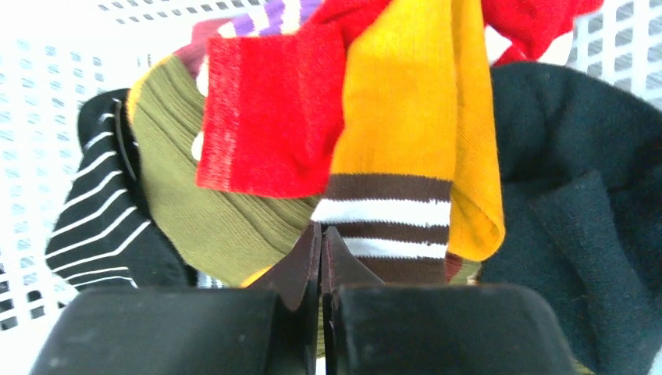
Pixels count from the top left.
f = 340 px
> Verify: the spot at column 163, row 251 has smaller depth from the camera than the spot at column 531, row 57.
No
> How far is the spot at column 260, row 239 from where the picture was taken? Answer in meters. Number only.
0.160
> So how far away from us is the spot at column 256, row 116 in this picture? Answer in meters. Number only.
0.157
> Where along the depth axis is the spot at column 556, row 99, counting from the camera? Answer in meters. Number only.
0.152
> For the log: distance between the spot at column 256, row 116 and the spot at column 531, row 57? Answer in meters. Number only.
0.134
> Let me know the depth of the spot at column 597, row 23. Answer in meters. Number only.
0.154
